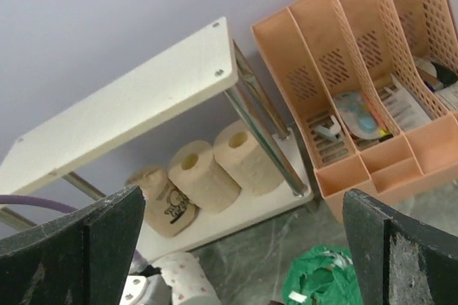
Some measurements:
<question>Suppose a robot drags the green roll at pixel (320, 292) a little to the right. Relative to the image, is that toward the centre or away from the centre?
(a) away from the centre (b) toward the centre</question>
<answer>a</answer>
<question>Which way must the camera pan, left or right, for the green roll to leave the frame without ever passing the middle?
(a) right (b) left</question>
<answer>b</answer>
